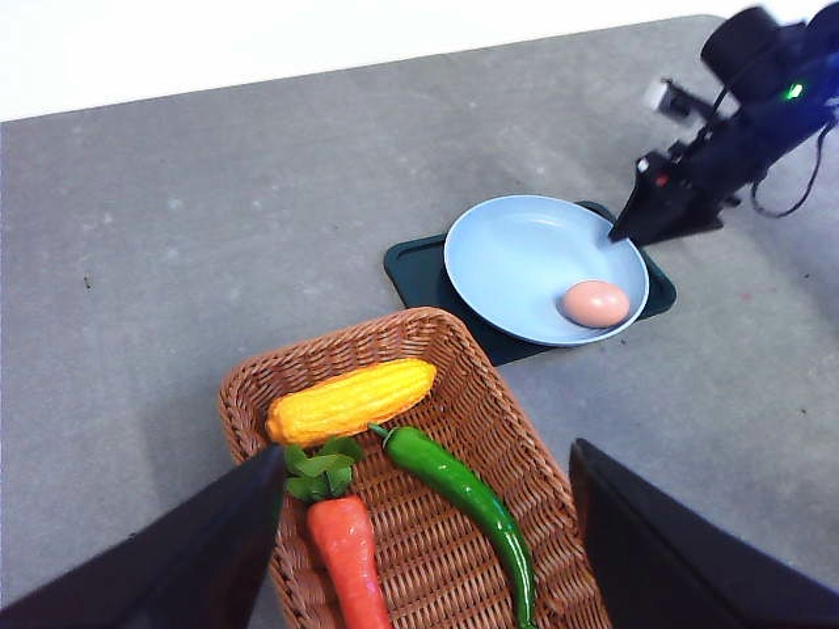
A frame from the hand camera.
I'm about to grab the plate near 517,249. How wide is it? I need it in cm. -> 20cm
For a 6cm opening, is the egg near 593,302 narrow enough? True or false? -> true
Estimate the distance between the camera and the black tray near 414,267. I need it in cm. -> 60cm
I'm curious how long the egg near 593,302 is. I need it in cm. -> 6cm
How far away from the viewer does the plate near 517,249 sit? I need it in cm. -> 63cm
So how far is the green pepper near 409,446 from the egg near 593,302? I need it in cm. -> 23cm
